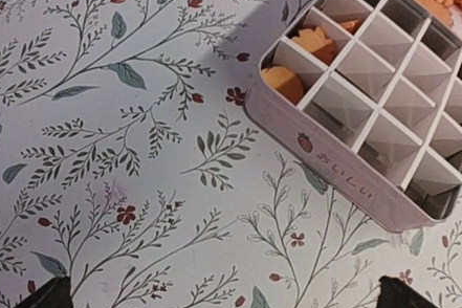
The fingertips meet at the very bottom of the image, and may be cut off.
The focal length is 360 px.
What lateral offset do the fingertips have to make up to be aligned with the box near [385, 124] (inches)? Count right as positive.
4.6
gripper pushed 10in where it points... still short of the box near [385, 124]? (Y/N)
N
